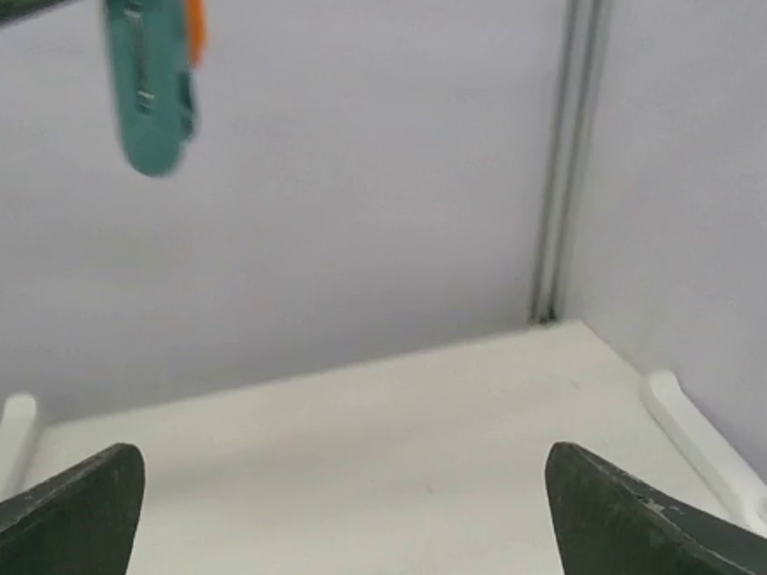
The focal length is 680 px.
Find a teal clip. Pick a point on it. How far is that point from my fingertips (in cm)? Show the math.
Where the fingertips would meet: pixel (344, 463), depth ≈ 14.9 cm
Teal clip: pixel (148, 37), depth ≈ 13.8 cm
Ahead = object depth - fingertip depth = 13.8 - 14.9 = -1.1 cm
Right of the fingertips ≈ -4.0 cm
Down from the fingertips ≈ -8.9 cm
Total distance = √(ahead² + right² + down²) = √((-1.1)² + (-4.0)² + (-8.9)²) = 9.8 cm
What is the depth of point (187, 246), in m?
0.658
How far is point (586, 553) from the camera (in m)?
0.126
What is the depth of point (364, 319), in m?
0.761
